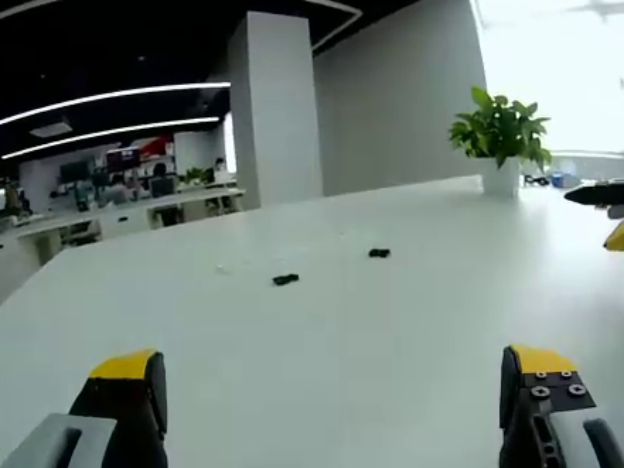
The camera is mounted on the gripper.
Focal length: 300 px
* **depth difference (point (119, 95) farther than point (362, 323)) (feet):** 12
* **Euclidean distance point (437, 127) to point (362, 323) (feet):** 9
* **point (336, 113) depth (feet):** 12
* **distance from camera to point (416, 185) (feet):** 4
